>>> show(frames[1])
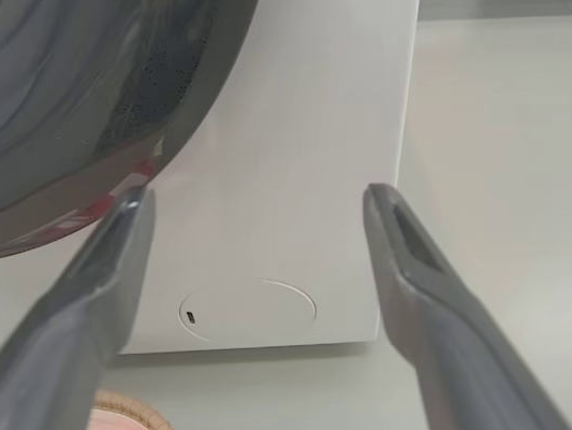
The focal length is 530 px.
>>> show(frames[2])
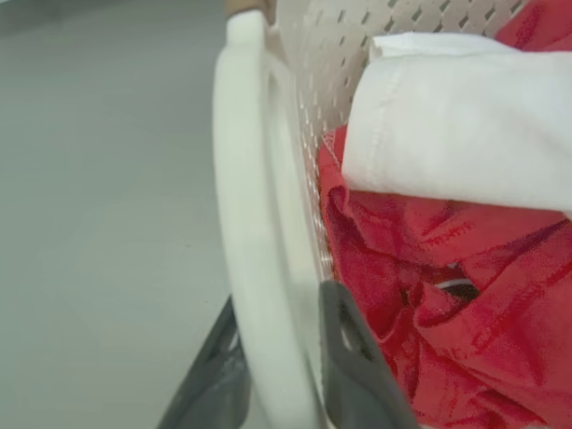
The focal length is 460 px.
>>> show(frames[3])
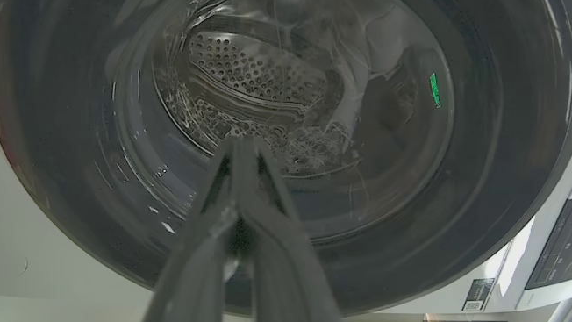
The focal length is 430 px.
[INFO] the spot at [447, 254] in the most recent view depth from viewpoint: 449mm
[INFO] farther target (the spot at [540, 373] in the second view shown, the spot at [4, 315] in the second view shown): the spot at [4, 315] in the second view shown
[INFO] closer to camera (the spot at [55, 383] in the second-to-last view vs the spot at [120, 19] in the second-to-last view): the spot at [55, 383] in the second-to-last view
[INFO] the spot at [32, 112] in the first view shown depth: 271mm
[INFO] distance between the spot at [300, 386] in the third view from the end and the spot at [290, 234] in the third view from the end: 193mm
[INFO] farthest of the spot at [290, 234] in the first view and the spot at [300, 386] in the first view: the spot at [300, 386] in the first view
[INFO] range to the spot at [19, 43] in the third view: 315mm
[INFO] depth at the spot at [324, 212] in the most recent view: 480mm
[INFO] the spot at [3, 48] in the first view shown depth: 260mm
